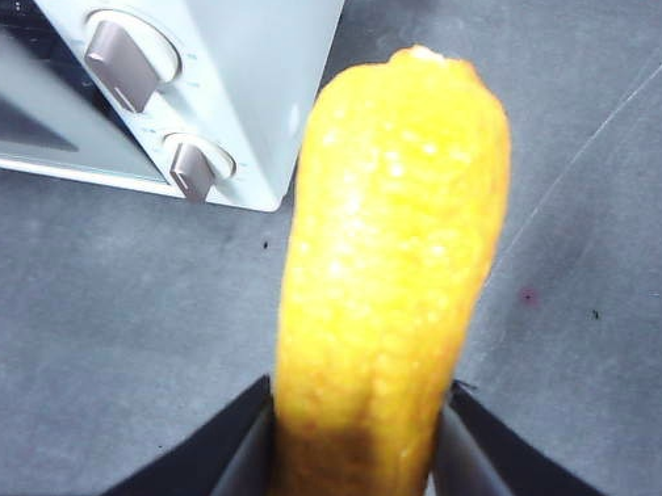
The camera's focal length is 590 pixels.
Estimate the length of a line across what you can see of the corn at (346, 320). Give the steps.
Real size ≈ 3.4 cm
Endpoints: (278, 311), (466, 336)
Size in pixels = √((466 − 278)² + (336 − 311)²) = 190 px
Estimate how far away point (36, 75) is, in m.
0.271
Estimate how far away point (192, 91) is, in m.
0.246
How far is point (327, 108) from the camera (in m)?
0.098
